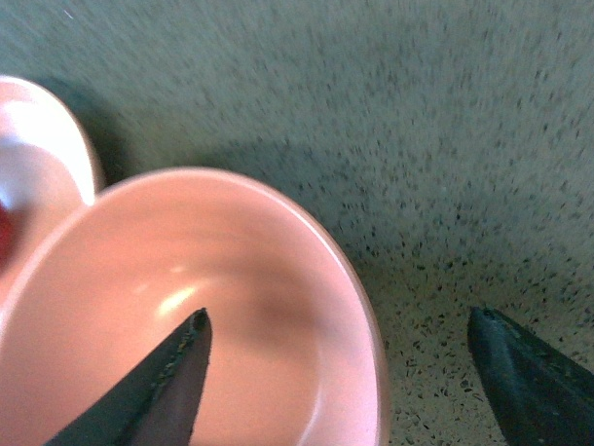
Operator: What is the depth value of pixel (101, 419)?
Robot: ~6.3 cm
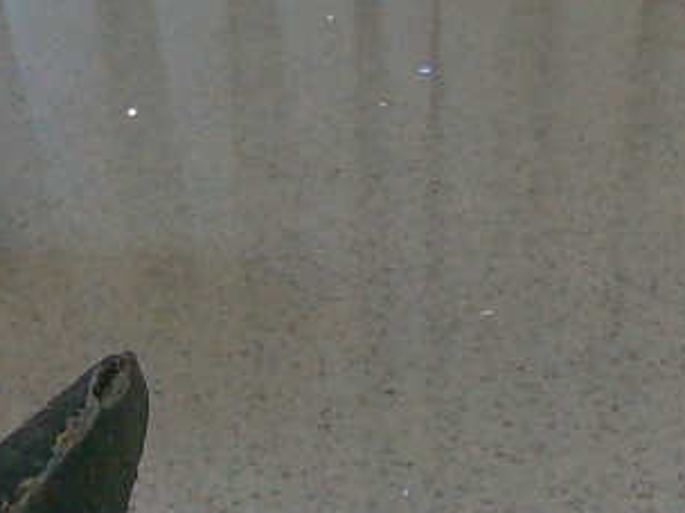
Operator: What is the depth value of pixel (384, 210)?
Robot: ~42.2 cm
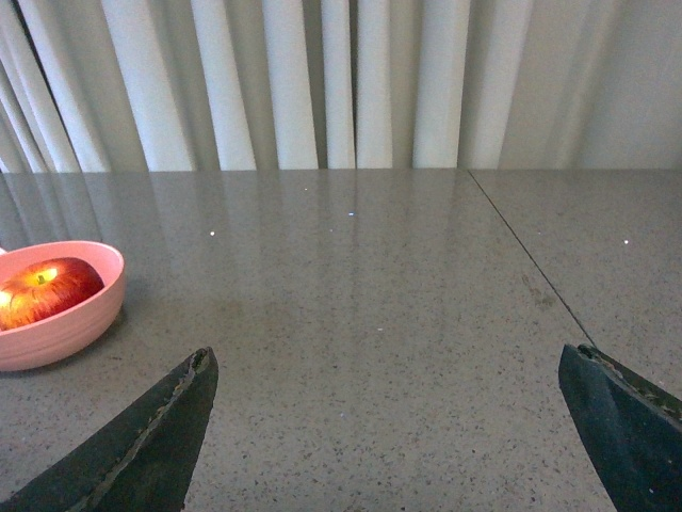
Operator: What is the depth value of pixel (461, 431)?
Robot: ~26.6 cm
